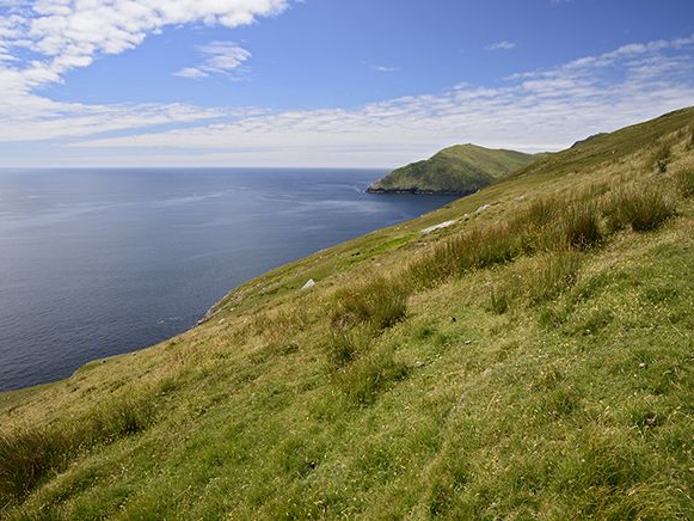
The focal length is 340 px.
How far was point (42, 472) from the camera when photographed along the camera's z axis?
28.1 ft

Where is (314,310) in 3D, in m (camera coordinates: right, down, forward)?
(-1.46, 2.27, 15.60)

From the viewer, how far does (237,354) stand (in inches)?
546

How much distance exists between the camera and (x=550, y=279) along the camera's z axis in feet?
27.8

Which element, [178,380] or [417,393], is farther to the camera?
[178,380]

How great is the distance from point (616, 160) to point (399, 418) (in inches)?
1739

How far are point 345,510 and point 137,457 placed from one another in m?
5.98

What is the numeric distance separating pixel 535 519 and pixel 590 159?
72771 millimetres

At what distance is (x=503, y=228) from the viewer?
13.8m

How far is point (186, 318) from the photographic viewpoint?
60.4 metres

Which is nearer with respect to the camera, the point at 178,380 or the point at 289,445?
the point at 289,445

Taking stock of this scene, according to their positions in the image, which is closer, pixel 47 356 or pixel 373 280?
pixel 373 280

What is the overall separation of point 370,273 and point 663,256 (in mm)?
14831

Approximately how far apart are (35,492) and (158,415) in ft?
9.40

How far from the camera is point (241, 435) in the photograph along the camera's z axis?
789cm

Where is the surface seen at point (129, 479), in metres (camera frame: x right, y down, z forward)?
(-4.73, 4.78, 7.54)

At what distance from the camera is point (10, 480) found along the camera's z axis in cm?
820

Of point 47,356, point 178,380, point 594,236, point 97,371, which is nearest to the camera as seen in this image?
point 594,236

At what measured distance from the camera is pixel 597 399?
16.2ft

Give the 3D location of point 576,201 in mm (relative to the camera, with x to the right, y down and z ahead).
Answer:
(9293, -2375, 13819)

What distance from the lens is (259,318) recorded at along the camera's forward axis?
1928 centimetres

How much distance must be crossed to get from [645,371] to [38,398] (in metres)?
34.2

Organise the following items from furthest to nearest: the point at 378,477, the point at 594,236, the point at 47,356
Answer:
the point at 47,356
the point at 594,236
the point at 378,477
